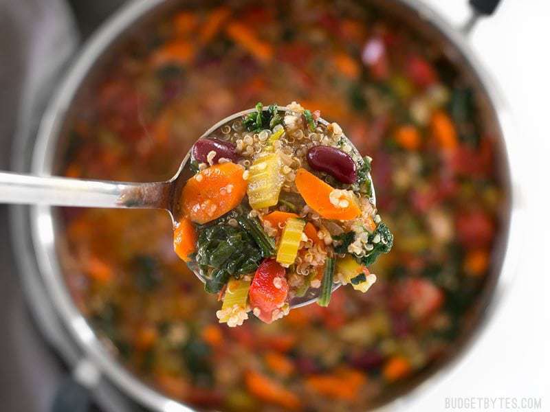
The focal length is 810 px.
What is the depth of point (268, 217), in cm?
28.0
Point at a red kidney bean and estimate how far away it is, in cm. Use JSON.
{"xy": [333, 163], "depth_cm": 27.6}
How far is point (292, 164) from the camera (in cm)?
28.3
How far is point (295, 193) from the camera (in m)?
0.28
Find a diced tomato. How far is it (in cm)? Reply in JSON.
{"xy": [268, 289], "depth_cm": 27.7}
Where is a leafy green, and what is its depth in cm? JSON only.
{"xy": [225, 254], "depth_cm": 28.1}
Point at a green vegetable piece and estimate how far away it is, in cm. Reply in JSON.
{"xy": [326, 283], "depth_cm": 28.8}
